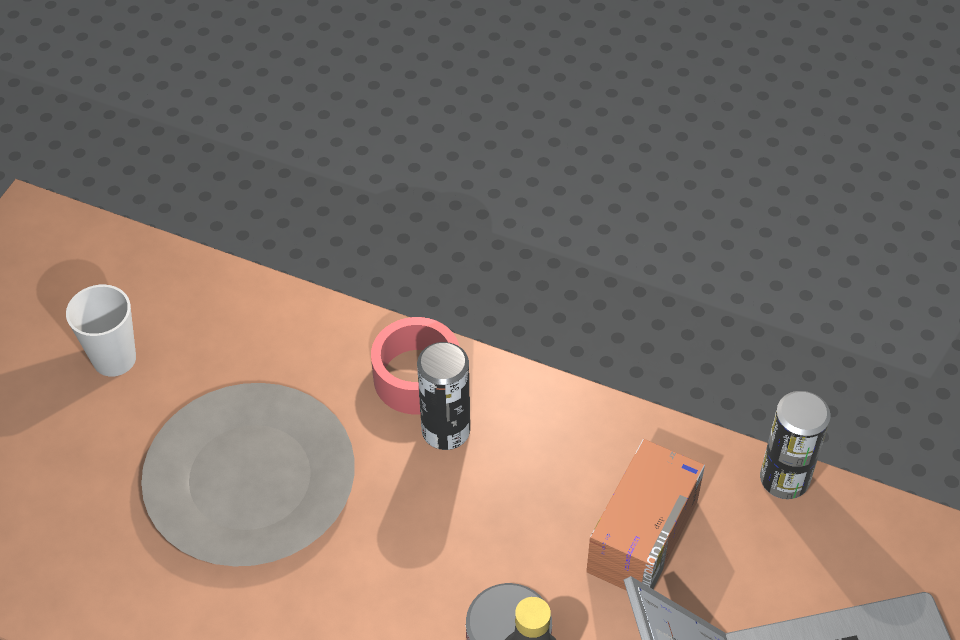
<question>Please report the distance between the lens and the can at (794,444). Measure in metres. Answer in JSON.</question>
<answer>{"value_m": 1.60}</answer>
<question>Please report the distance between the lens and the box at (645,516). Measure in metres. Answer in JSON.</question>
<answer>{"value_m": 1.59}</answer>
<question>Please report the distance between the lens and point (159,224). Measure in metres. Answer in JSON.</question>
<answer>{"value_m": 3.08}</answer>
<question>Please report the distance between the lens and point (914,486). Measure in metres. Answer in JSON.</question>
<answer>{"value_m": 2.73}</answer>
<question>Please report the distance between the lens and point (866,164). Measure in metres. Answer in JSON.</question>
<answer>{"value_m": 3.16}</answer>
